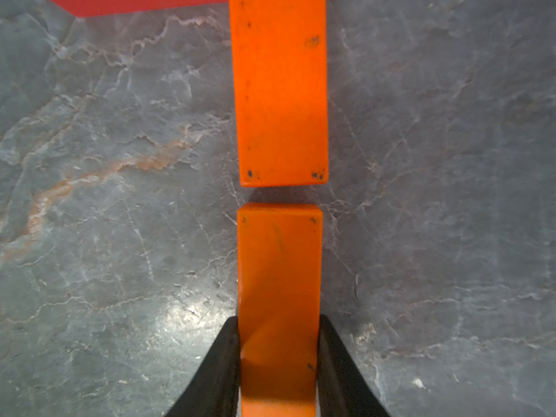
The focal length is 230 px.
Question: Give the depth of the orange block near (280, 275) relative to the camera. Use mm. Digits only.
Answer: 77

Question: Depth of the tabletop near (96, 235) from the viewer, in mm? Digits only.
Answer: 106

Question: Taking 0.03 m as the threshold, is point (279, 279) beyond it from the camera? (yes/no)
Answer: yes

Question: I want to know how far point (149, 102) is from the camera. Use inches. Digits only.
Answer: 3.7

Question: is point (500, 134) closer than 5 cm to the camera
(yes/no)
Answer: no

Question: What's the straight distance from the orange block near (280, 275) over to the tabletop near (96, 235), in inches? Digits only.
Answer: 3.5

